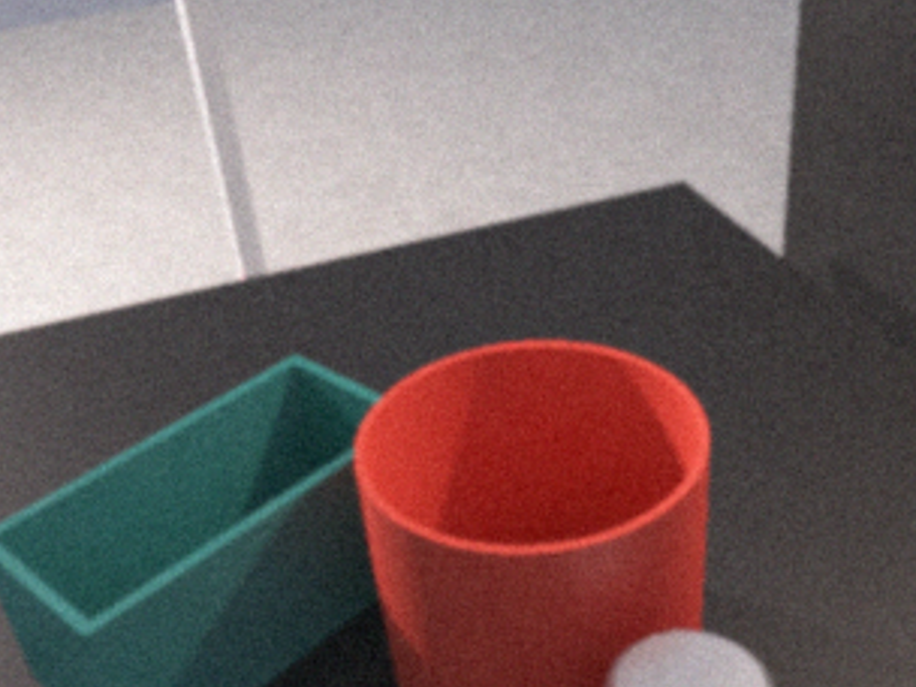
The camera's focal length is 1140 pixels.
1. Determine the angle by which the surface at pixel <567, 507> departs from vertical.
1°.
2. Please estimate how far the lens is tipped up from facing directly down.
59°.
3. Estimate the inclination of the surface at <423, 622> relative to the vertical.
1°.
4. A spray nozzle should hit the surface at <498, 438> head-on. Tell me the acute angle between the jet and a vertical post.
89°.
